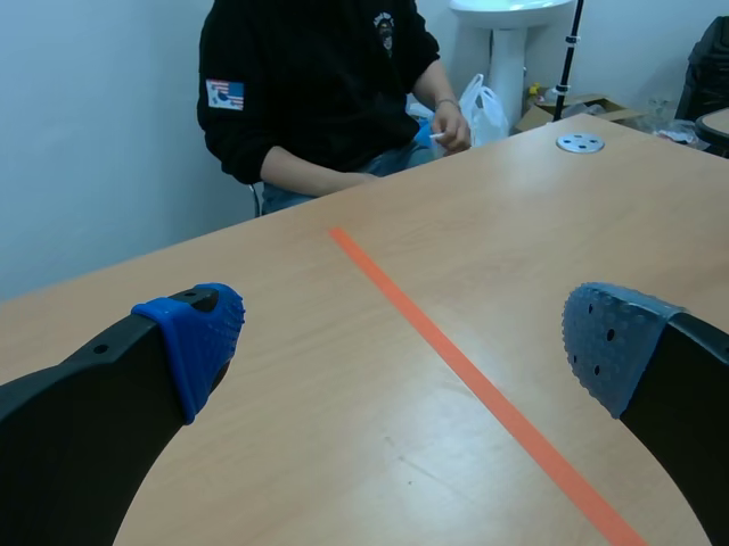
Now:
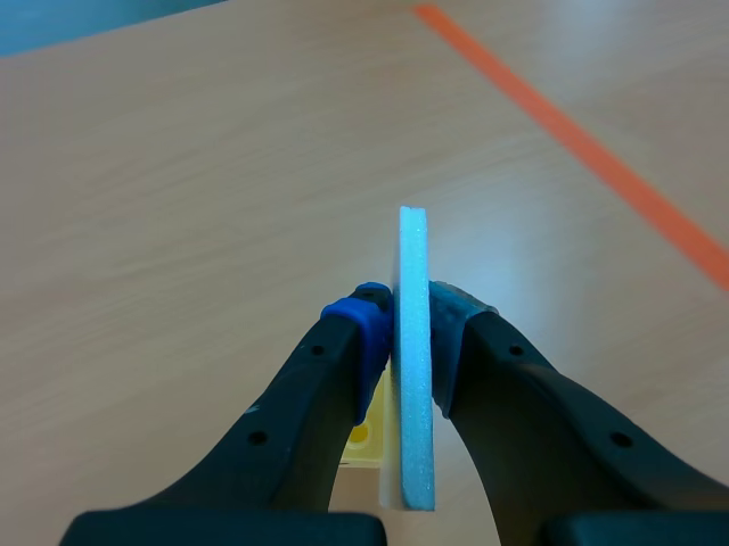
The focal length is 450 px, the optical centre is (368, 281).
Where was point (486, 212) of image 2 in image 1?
[351, 351]
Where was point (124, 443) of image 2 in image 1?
[151, 485]
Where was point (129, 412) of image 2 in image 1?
[154, 470]
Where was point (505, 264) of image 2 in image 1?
[357, 379]
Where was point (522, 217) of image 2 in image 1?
[370, 353]
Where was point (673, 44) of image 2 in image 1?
[473, 244]
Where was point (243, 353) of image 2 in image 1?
[215, 435]
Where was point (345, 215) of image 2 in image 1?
[274, 359]
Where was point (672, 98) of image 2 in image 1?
[465, 277]
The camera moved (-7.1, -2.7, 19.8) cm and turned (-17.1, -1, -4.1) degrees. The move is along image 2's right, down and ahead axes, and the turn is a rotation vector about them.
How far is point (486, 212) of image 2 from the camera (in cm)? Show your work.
Same point in image 1: (351, 351)
Lens distortion: small
With the camera's turn undone = (351, 351) rotated by (17.1, 1, 4.1) degrees = (359, 215)
Disparity in x = 359 − 486 = -127 px
Pixels from centre = 359 − 368 = -9 px
Depth = (focal length × move right − pixels from centre × move ahead) / disparity = (450 × (-7.1) − (-9) × 19.8) / (-127) = (-3195 − (-178.2)) / (-127) = -3016.8 / (-127) = 23.8 cm
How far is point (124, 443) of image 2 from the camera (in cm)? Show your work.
Same point in image 1: (151, 485)
Lens distortion: small
With the camera's turn undone = (151, 485) rotated by (17.1, 1, 4.1) degrees = (169, 324)
Disparity in y = 324 − 443 = -119 px
Pixels from centre = 324 − 281 = 43 px
Depth = (focal length × move down − pixels from centre × move ahead) / disparity = (450 × (-2.7) − 43 × 19.8) / (-119) = (-1215 − 851.4) / (-119) = -2066.4 / (-119) = 17.4 cm
